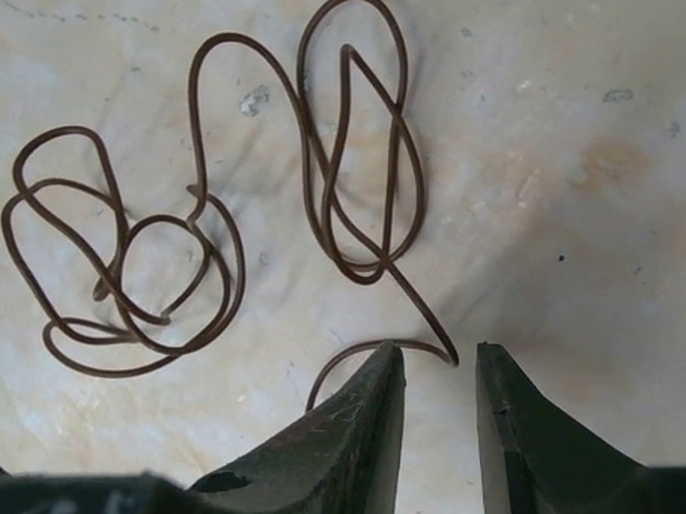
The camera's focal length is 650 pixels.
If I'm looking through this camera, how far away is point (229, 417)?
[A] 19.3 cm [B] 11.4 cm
A
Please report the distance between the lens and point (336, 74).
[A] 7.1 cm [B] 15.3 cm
B
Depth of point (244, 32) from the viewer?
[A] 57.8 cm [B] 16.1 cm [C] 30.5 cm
B
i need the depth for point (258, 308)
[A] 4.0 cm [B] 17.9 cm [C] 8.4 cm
B
